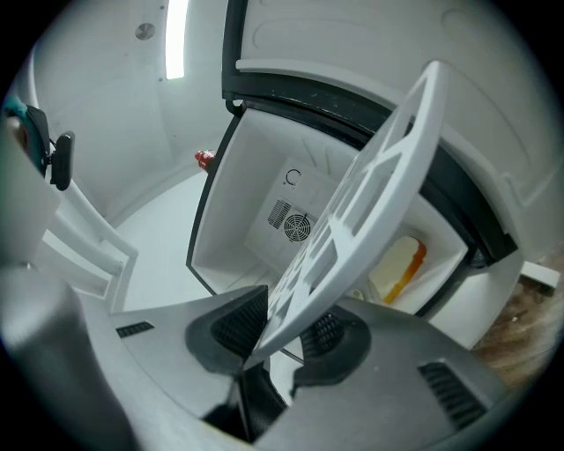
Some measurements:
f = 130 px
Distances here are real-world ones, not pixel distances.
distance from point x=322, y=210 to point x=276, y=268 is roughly 24.3 cm
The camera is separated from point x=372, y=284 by 26.5 cm.
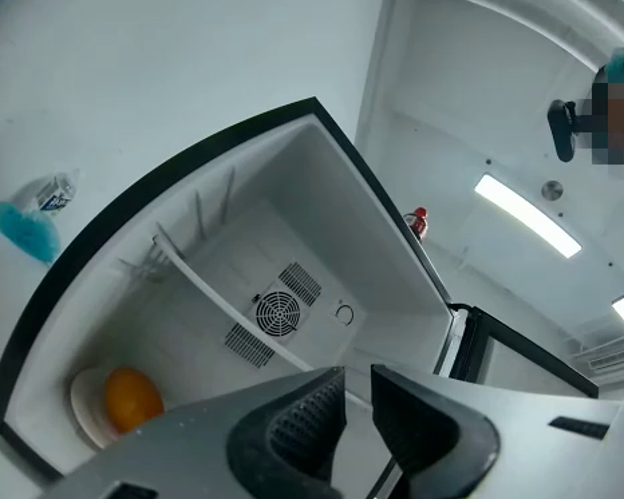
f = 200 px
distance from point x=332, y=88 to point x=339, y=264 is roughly 109.6 cm
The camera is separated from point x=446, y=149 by 169.9 cm.
